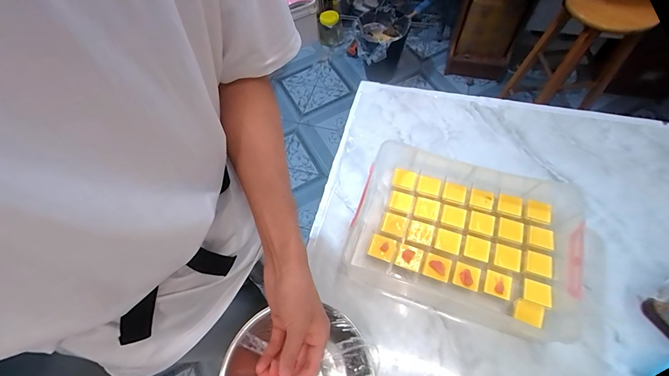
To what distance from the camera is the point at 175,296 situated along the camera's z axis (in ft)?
1.23

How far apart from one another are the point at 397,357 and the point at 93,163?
1.612ft

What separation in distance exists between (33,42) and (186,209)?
0.17m

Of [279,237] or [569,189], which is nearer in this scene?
[279,237]

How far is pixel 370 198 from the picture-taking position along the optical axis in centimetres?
62.3

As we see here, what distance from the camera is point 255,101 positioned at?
1.195 ft

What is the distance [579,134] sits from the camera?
64.8 cm

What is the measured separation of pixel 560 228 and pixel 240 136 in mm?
553

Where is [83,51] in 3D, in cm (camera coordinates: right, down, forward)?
(-14.0, -7.6, 17.0)

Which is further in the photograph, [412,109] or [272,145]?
[412,109]

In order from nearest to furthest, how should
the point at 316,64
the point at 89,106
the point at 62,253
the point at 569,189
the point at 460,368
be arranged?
the point at 89,106, the point at 62,253, the point at 460,368, the point at 569,189, the point at 316,64

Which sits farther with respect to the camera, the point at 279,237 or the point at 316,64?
the point at 316,64

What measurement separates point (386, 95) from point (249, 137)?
19.07 inches

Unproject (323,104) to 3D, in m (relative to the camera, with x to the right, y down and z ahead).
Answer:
(-0.065, -0.494, 1.812)

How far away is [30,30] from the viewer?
14.6 cm

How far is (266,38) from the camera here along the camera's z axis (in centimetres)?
32.4

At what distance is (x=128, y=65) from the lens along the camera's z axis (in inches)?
7.72

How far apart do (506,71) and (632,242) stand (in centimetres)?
139.8

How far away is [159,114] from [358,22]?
1570 mm

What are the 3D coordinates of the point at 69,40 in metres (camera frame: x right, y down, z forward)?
(-0.141, -0.078, 0.162)

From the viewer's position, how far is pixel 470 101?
2.360ft

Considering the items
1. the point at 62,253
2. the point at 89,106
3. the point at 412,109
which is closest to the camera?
the point at 89,106

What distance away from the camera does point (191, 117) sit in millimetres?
267
